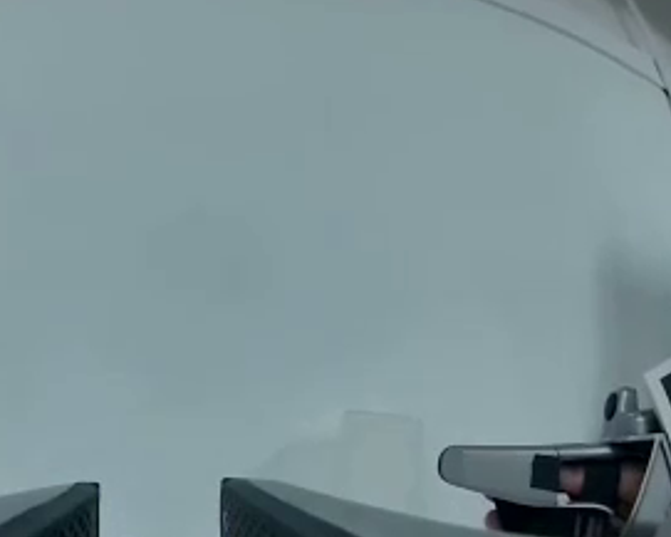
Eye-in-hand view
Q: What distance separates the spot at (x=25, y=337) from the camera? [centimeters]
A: The distance from the camera to the spot at (x=25, y=337) is 47.6 centimeters.
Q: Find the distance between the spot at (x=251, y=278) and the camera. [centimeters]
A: The camera is separated from the spot at (x=251, y=278) by 62.9 centimeters.
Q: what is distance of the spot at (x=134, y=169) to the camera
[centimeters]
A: From the viewpoint of this photo, the spot at (x=134, y=169) is 60.5 centimeters away.
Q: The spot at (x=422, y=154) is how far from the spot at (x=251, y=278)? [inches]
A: The spot at (x=251, y=278) and the spot at (x=422, y=154) sit about 17.1 inches from each other.
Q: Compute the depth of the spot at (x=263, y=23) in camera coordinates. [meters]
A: The camera sees the spot at (x=263, y=23) at a depth of 0.767 meters.
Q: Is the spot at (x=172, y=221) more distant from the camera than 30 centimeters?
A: Yep
